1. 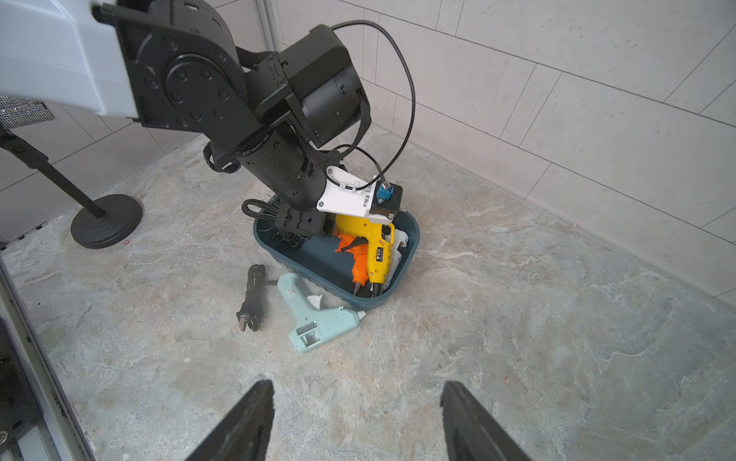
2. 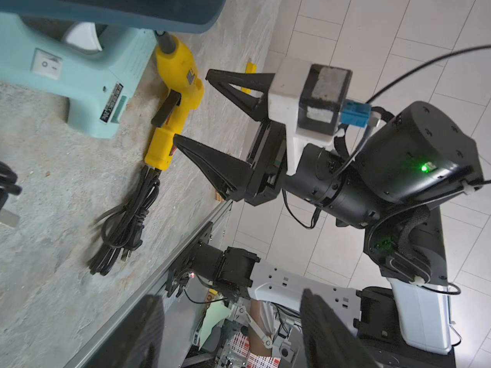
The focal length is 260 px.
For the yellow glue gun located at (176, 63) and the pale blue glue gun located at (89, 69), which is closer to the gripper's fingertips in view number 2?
The pale blue glue gun
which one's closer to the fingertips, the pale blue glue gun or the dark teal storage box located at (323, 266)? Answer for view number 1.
The pale blue glue gun
